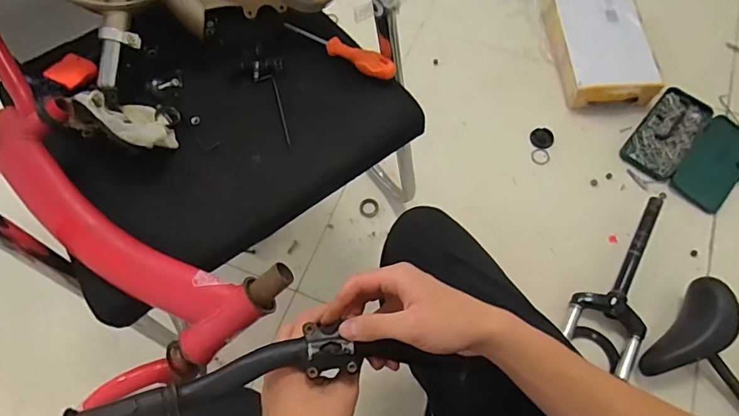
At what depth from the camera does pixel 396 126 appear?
638 millimetres

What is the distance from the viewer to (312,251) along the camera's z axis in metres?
1.049

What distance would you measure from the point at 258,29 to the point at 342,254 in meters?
0.526

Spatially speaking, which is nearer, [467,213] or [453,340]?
[453,340]

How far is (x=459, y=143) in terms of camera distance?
114.5 cm

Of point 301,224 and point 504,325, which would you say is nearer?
point 504,325

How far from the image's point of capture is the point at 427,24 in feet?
4.187

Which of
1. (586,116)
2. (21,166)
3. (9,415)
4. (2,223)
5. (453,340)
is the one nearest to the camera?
(453,340)

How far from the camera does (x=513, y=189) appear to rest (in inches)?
43.05

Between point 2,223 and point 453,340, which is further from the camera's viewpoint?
point 2,223

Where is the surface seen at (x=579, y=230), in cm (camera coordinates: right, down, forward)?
(47.0, 5.1, 105.2)

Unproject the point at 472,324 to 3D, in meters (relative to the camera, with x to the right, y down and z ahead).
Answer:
(0.081, 0.092, 0.371)

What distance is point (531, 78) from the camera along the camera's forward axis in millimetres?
1186

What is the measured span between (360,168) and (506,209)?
554 mm

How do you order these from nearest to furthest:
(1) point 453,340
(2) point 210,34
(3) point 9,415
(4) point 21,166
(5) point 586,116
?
1. (1) point 453,340
2. (4) point 21,166
3. (2) point 210,34
4. (3) point 9,415
5. (5) point 586,116

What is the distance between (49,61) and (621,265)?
107.0 cm

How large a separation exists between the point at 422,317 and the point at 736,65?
4.226 feet

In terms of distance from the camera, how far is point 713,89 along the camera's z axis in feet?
3.967

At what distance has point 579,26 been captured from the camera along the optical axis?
1229mm

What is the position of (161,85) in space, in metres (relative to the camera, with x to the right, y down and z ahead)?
(-0.291, -0.171, 0.660)

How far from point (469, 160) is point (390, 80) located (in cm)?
53.1

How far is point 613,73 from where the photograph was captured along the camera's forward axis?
1189 millimetres

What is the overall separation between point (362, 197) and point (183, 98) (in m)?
0.509
